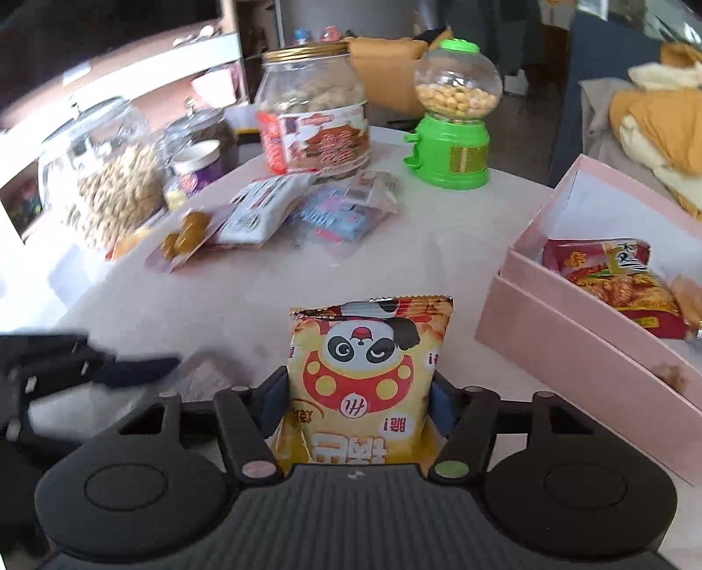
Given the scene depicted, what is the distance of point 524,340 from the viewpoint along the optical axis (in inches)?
6.04

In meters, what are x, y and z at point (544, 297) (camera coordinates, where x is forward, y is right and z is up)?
(0.132, 0.087, -0.001)

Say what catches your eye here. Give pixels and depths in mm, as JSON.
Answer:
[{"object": "red noodle packet", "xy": [614, 276], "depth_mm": 159}]

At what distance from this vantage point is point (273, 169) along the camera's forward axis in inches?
12.75

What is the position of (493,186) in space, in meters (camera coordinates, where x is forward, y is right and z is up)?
(0.305, 0.144, 0.113)

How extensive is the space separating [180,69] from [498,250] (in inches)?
81.79

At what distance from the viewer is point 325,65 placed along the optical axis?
25.1 centimetres

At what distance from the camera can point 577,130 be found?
3.318ft

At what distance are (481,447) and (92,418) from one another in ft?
0.719

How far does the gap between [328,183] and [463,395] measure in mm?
244

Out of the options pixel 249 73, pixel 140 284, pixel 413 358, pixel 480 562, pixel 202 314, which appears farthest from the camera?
pixel 249 73

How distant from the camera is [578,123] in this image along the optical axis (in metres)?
0.985

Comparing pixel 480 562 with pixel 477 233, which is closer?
pixel 480 562

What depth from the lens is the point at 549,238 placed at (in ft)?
0.763

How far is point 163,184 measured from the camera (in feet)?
1.647

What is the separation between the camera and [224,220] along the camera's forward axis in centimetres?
24.8

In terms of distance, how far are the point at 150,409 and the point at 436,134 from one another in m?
0.307

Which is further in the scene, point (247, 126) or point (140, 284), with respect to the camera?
point (247, 126)
